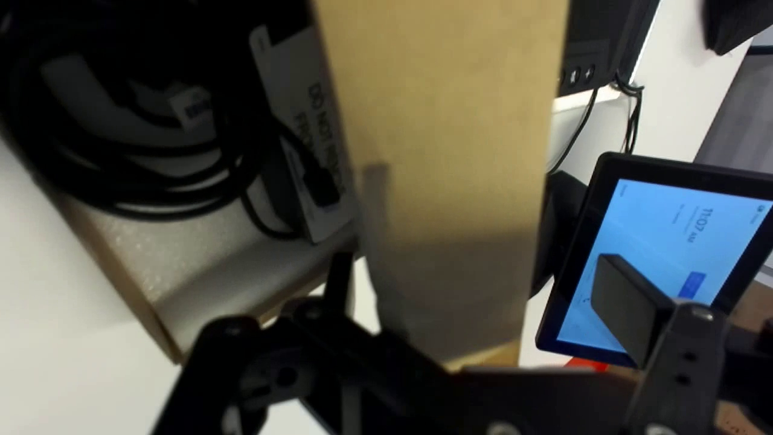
Query: How wide should I open the fingers to get around the white printed label at pixel column 191, row 106, in millimetres? Answer in a sentence.
Result: It measures about 15 mm.
Query: What's the camera depth reading for the white printed label at pixel column 191, row 106, in millimetres? Tell me briefly.
Result: Approximately 184 mm.
